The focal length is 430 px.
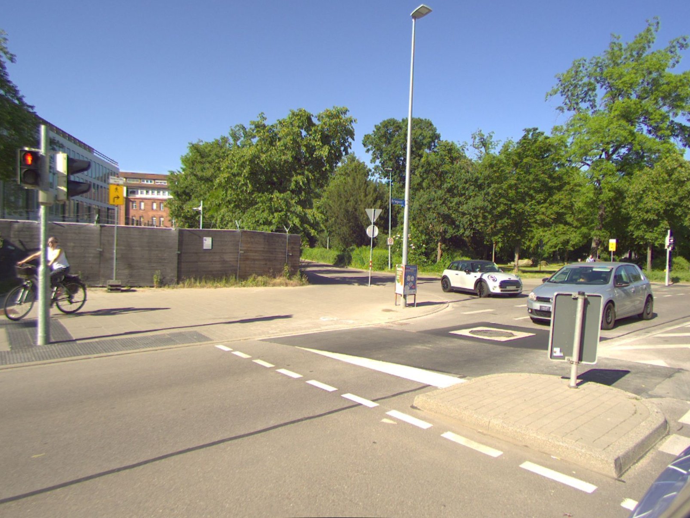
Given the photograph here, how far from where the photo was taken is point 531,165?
3522 centimetres

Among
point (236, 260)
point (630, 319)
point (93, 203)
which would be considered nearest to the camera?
point (630, 319)

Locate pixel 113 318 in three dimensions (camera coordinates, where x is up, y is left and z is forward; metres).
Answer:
(-1.25, 5.05, 9.25)

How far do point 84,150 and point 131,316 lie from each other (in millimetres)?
78388

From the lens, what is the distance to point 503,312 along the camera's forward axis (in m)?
12.3

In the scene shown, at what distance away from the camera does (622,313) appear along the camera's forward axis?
388 inches

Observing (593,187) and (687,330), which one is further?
(593,187)

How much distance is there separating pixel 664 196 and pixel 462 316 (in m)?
29.8

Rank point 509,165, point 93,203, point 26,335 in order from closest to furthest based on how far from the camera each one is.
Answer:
point 26,335, point 509,165, point 93,203

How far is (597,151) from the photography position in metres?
40.9

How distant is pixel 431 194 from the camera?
33.5 m

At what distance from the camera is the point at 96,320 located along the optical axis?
352 inches

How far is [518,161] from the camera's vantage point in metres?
35.0

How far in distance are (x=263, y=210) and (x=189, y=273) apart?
504 cm

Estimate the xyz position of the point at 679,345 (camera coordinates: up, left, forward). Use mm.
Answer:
(-1454, -5855, 7599)

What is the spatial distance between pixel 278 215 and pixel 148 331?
10.4 metres

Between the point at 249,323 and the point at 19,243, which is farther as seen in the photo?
the point at 19,243

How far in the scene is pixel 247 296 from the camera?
1373 centimetres

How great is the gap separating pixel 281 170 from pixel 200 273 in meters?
6.30

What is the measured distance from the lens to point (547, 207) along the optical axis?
3251 centimetres

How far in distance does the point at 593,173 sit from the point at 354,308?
122 feet

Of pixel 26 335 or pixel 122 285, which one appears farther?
pixel 122 285

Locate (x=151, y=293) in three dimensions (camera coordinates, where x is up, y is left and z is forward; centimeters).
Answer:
(-106, 616, 1356)
